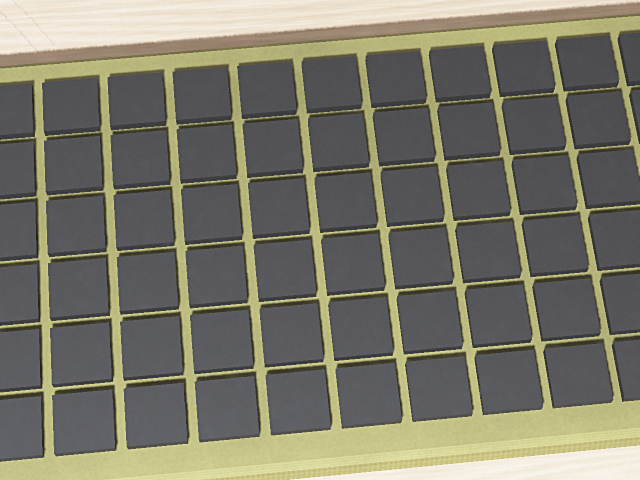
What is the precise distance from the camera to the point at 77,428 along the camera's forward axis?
38.1 cm

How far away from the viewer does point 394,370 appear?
0.39m

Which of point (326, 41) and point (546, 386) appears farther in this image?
point (326, 41)

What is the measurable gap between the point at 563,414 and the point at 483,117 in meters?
0.09

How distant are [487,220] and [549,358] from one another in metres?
0.04

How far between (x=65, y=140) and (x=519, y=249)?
133 millimetres

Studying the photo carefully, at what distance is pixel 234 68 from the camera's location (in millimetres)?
427

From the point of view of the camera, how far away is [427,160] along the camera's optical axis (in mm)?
415

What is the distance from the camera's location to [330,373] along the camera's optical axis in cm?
39.1

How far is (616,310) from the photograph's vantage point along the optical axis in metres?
0.40

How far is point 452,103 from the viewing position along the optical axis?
1.389ft

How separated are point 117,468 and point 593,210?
0.496 ft

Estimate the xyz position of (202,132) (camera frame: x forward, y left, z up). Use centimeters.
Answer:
(41.5, 3.4, 3.1)

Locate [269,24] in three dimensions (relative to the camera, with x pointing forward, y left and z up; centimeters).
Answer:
(44.9, 1.6, 6.7)

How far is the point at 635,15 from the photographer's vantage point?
1.431 feet

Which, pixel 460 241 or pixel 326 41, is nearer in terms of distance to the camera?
pixel 460 241

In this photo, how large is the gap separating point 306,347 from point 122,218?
64 mm

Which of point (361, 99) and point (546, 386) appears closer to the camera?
point (546, 386)

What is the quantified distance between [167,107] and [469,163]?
0.293 ft

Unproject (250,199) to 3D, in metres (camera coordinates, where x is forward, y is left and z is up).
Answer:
(0.407, 0.020, 0.011)

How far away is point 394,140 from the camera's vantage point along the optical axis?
41.5cm
